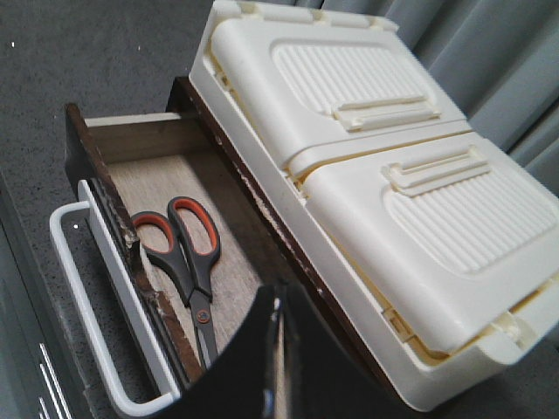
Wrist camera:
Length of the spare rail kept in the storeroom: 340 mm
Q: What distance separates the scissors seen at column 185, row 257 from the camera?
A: Approximately 36.4 cm.
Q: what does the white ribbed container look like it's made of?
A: It looks like it's made of plastic.
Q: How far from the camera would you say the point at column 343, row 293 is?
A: Approximately 28.1 cm.
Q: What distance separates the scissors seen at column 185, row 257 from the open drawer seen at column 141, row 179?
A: Approximately 9.1 cm.
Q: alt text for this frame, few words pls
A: Open drawer beside a white container
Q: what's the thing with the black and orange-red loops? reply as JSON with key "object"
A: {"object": "scissors"}
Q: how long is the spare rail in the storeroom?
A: The spare rail in the storeroom is 340 mm long.
